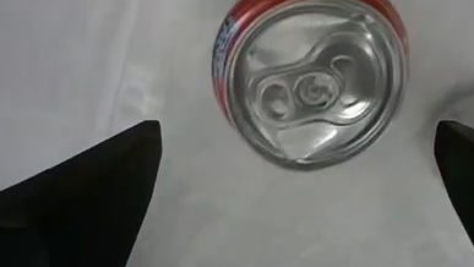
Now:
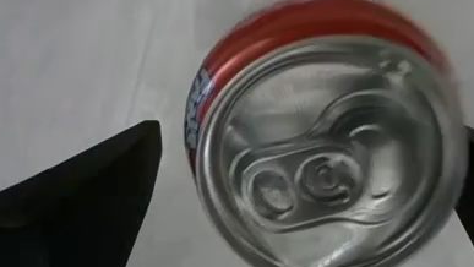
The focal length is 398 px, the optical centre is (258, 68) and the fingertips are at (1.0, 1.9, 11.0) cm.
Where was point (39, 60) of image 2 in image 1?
[61, 21]
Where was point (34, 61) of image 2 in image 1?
[56, 22]
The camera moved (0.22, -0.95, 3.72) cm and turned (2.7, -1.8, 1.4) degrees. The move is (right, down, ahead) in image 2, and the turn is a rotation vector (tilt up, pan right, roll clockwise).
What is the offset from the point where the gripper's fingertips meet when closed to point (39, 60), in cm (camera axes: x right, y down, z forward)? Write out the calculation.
In image 1: (61, 21)
Lens distortion: small
Corrected for the turn = (61, 21) rotated by (-2.7, 1.8, -1.4) degrees = (76, 45)
Shift in x = 76 - 39 = 37 px
Pixels from centre = 76 - 258 = -182 px
Depth = (focal length * move right - pixels from centre * move ahead) / shift = (398 * 0.22 - (-182) * 3.72) / 37 = (87.56 - (-677.04)) / 37 = 764.6 / 37 = 20.7 cm
Right of the camera = (x - centre x) * depth / focal length = (39 - 258) * 20.7 / 398 = -11.4 cm
Down from the camera = (y - centre y) * depth / focal length = (60 - 68) * 20.7 / 398 = -0.4 cm
Offset = (right, down, depth) - fingertips = (-11.4, -0.4, 20.7) - (1.0, 1.9, 11.0) = (-12.4, -2.3, 9.7) cm
If I closed now, would that point be between the fingertips? no
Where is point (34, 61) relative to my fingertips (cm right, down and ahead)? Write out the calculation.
In image 1: (56, 22)
Lens distortion: small
Corrected for the turn = (56, 22) rotated by (-2.7, 1.8, -1.4) degrees = (71, 46)
Shift in x = 71 - 34 = 37 px
Pixels from centre = 71 - 258 = -187 px
Depth = (focal length * move right - pixels from centre * move ahead) / shift = (398 * 0.22 - (-187) * 3.72) / 37 = (87.56 - (-695.64)) / 37 = 783.2 / 37 = 21.2 cm
Right of the camera = (x - centre x) * depth / focal length = (34 - 258) * 21.2 / 398 = -11.9 cm
Down from the camera = (y - centre y) * depth / focal length = (61 - 68) * 21.2 / 398 = -0.4 cm
Offset = (right, down, depth) - fingertips = (-11.9, -0.4, 21.2) - (1.0, 1.9, 11.0) = (-12.9, -2.3, 10.2) cm
If I closed now, would that point be between the fingertips? no
